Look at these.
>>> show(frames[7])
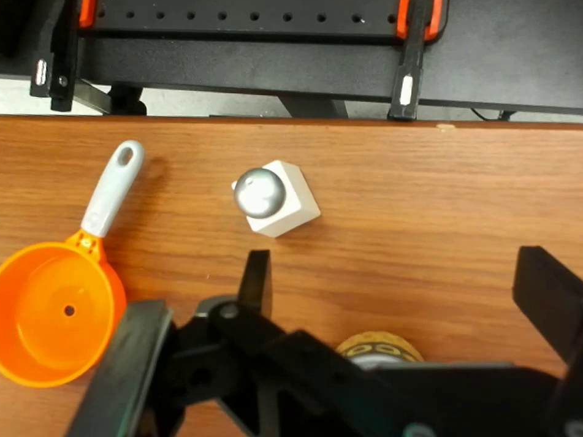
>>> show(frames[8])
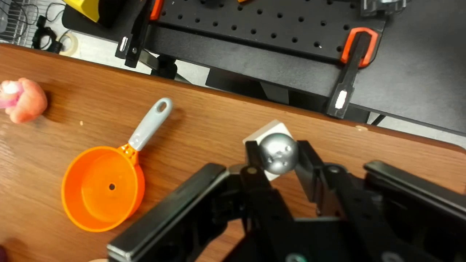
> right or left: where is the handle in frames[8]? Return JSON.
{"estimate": "left"}
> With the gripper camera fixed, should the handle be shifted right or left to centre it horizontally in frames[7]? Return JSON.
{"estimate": "right"}
